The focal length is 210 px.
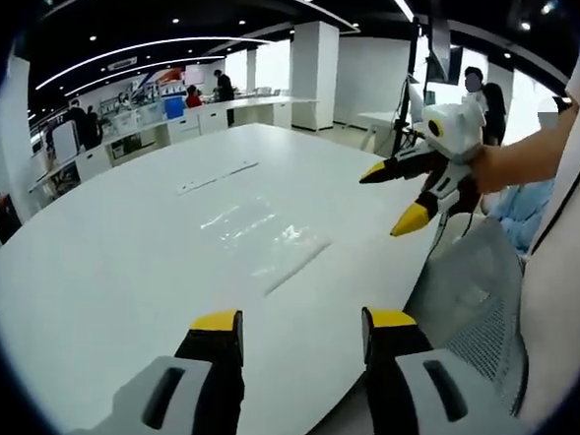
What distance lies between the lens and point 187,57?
4738 mm

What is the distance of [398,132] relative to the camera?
0.885 meters

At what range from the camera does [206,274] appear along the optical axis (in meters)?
0.316

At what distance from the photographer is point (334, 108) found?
15.133 ft

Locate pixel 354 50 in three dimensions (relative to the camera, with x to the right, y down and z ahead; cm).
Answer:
(146.0, -389.2, 352.5)

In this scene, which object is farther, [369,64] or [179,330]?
[369,64]

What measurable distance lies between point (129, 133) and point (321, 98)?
358.4 centimetres

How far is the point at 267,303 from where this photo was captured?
0.278 metres

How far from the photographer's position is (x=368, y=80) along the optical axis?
3.713 metres

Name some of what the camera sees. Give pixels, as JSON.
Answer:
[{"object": "white tabletop", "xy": [107, 263]}, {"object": "clear zip bag", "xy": [265, 235]}]

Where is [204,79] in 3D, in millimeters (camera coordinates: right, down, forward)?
(-2893, -4517, 5341)

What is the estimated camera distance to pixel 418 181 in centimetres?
62.1

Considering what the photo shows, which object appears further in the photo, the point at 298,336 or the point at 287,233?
the point at 287,233

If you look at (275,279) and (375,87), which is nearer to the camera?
(275,279)

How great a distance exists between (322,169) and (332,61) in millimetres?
4344

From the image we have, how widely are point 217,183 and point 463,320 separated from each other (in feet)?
2.052

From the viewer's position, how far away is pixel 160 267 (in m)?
0.317

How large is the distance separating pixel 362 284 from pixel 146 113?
9.156 ft
